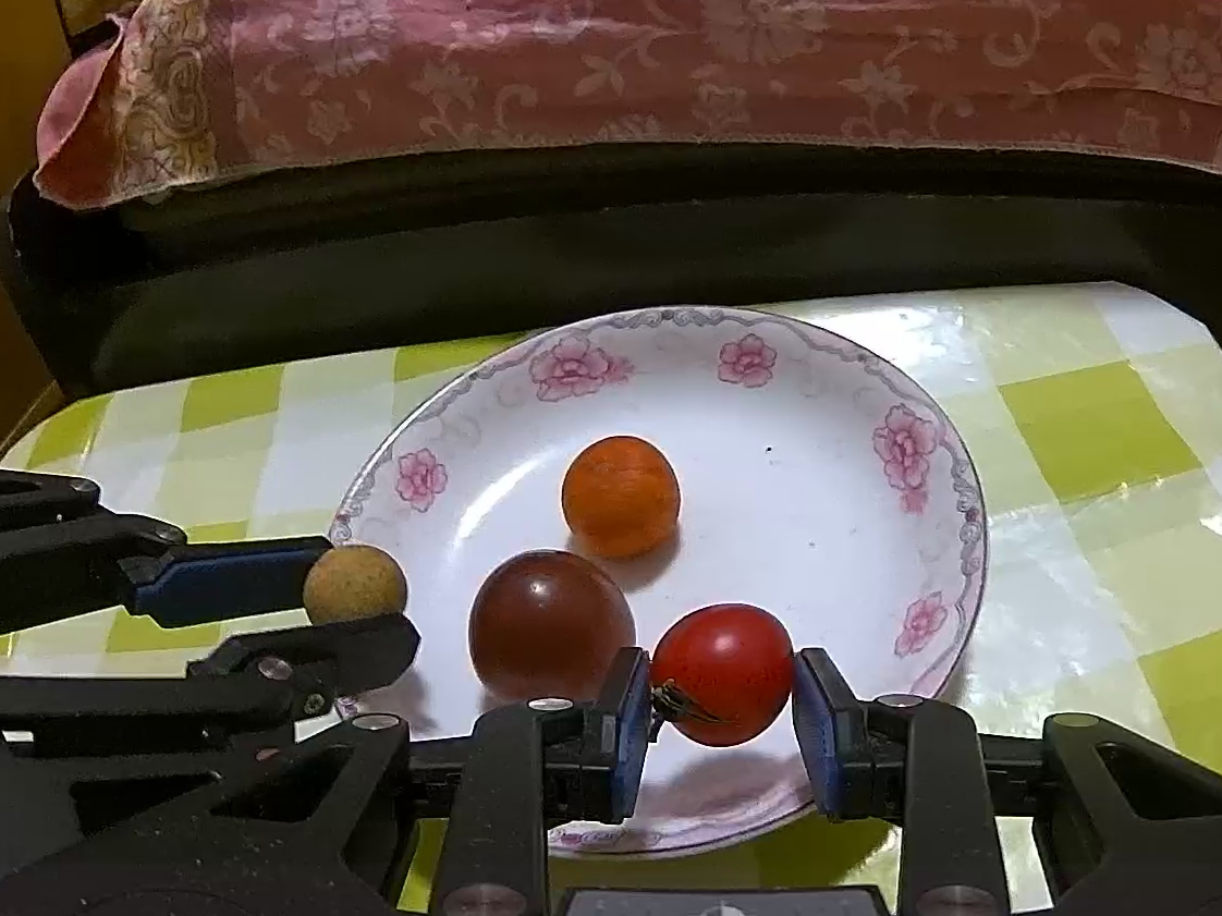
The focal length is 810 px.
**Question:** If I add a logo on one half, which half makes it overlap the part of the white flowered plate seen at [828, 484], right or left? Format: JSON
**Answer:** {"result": "right"}

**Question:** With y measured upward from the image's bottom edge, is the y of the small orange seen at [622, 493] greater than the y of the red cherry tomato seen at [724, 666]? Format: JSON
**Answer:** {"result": "yes"}

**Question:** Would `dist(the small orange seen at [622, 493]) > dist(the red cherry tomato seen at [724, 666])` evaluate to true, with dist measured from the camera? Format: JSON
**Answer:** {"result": "yes"}

